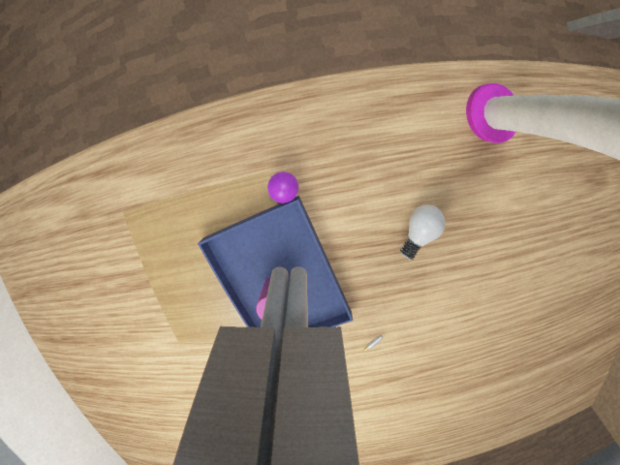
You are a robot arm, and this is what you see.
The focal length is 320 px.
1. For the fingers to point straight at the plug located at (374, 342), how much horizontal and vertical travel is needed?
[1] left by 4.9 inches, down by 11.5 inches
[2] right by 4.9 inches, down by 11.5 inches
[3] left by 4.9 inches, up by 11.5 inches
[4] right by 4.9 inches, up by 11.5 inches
[2] right by 4.9 inches, down by 11.5 inches
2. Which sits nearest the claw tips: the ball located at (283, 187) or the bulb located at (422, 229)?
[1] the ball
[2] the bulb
[1] the ball
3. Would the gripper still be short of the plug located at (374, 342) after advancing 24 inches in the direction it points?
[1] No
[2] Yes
[1] No
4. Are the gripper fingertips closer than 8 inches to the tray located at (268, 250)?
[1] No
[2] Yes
[1] No
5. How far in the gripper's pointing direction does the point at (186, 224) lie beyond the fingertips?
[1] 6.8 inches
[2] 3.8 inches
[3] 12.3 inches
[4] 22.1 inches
[3] 12.3 inches
